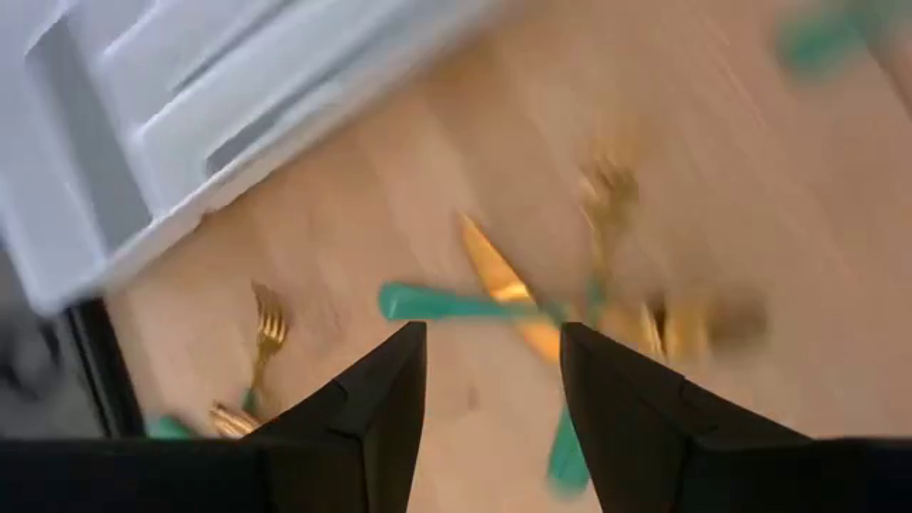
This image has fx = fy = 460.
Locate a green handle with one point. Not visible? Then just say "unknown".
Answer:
(433,302)
